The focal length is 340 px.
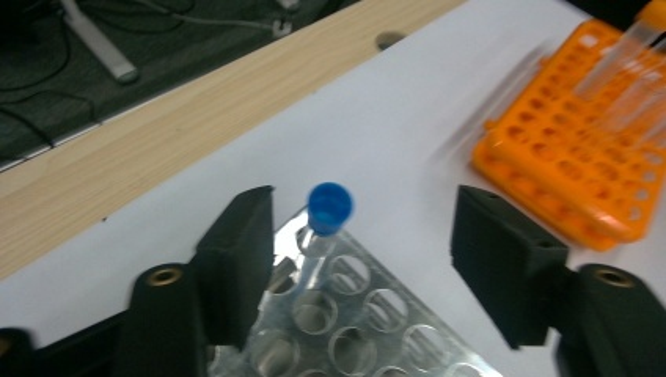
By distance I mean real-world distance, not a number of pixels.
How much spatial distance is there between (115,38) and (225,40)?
39.3 centimetres

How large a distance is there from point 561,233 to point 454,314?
122 mm

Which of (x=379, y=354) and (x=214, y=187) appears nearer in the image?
(x=379, y=354)

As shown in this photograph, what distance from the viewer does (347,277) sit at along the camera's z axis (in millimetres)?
162

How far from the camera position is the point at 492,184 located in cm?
29.3

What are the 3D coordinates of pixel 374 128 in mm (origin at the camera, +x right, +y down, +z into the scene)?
(37, -55, 308)

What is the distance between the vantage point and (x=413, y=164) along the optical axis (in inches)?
11.56

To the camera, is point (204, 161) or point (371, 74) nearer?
point (204, 161)

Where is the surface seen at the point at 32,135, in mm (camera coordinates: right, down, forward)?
(-903, -159, 1015)

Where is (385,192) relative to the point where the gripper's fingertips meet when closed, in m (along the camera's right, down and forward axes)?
(0.033, -0.004, 0.162)

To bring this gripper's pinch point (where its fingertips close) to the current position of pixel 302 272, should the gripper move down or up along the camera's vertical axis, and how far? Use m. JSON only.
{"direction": "down", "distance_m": 0.032}

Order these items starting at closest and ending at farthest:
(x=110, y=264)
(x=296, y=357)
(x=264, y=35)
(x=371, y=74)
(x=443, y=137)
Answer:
(x=296, y=357), (x=110, y=264), (x=443, y=137), (x=371, y=74), (x=264, y=35)

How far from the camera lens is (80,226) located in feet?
0.818

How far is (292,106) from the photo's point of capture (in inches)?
12.15

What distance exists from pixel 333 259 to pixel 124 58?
1.327 meters

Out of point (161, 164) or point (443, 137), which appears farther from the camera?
point (443, 137)

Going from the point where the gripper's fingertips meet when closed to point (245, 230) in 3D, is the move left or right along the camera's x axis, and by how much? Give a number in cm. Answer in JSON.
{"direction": "left", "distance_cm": 2.9}

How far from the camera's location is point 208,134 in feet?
1.005

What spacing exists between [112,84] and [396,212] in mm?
1247

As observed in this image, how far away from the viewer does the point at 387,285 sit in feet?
0.534

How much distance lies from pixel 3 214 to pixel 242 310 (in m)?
0.282

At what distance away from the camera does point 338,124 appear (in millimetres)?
304

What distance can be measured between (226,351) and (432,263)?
161 mm

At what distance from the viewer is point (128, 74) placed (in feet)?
3.741

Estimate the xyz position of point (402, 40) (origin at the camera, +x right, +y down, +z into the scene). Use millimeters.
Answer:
(77, -165, 378)

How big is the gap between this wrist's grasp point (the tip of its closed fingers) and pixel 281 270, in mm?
65

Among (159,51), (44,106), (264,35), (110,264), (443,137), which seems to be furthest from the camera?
(264,35)
